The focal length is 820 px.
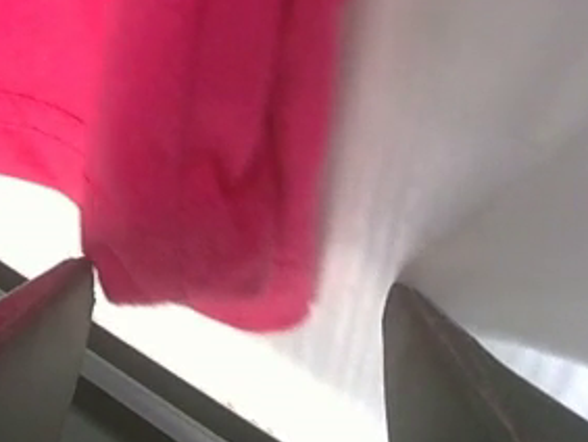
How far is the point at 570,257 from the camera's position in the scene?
0.488 feet

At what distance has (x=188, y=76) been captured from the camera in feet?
0.45

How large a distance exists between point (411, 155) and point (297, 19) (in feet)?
0.13

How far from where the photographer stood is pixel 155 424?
244 millimetres

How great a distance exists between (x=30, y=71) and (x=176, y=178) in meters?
0.05

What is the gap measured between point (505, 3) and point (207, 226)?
6.9 cm

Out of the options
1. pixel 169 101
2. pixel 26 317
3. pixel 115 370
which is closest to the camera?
pixel 26 317

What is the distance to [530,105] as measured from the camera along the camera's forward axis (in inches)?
5.41

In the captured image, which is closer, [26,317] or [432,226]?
[26,317]

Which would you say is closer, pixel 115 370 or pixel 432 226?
pixel 432 226

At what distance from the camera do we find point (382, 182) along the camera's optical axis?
0.16m

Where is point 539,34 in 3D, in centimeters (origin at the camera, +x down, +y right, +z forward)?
(-3.1, 4.1, 13.0)

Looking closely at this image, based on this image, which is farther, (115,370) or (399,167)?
(115,370)

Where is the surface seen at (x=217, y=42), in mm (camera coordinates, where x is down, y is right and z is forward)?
(-30, -13, 133)

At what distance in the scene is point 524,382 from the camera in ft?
0.34

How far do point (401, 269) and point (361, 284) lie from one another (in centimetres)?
1.2

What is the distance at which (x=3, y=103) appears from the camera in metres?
0.18

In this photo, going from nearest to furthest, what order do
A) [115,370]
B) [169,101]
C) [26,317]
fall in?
[26,317] → [169,101] → [115,370]

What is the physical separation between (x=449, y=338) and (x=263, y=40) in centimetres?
5.8

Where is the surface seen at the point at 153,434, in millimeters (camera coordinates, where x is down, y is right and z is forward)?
(66, -43, 245)

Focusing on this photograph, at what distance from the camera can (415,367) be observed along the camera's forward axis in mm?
125

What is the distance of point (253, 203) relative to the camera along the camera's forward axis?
0.15m

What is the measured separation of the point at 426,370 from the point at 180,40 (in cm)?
6.8
